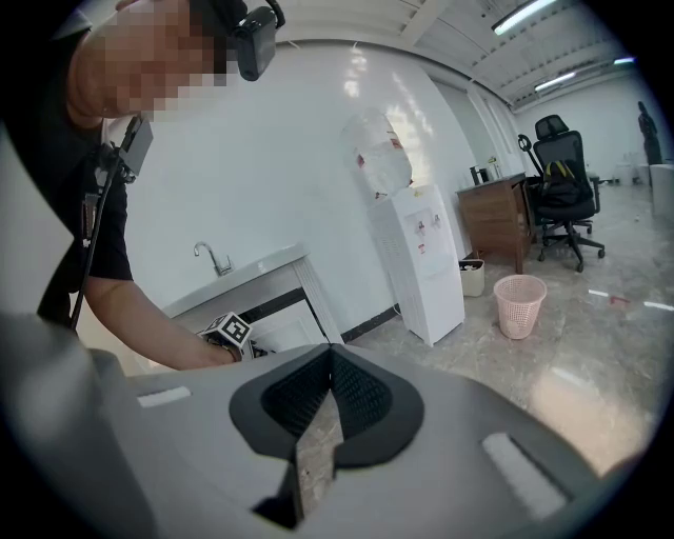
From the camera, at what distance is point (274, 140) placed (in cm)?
88.1

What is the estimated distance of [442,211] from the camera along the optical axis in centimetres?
68.7

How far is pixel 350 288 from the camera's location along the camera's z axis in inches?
43.50

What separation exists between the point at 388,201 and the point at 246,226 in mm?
822

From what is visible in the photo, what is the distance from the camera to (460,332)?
769 mm

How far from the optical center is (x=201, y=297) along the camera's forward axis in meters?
0.44

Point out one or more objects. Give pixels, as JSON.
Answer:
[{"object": "water dispenser", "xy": [416, 264]}]

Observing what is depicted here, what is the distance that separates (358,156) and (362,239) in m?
0.53

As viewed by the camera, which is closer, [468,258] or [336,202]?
[336,202]

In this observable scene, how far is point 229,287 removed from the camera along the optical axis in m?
0.46

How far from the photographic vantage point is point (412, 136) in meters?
1.11

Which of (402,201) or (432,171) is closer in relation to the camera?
(402,201)

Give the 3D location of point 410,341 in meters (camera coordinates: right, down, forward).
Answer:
(0.491, 0.470, 0.904)

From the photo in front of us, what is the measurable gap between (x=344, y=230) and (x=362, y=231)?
5.16 inches

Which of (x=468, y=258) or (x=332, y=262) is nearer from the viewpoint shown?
(x=332, y=262)

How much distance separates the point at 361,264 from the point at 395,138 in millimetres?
792

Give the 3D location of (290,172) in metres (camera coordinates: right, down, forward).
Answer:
(-0.279, -0.626, 0.934)

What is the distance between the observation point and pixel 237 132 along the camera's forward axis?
812 mm
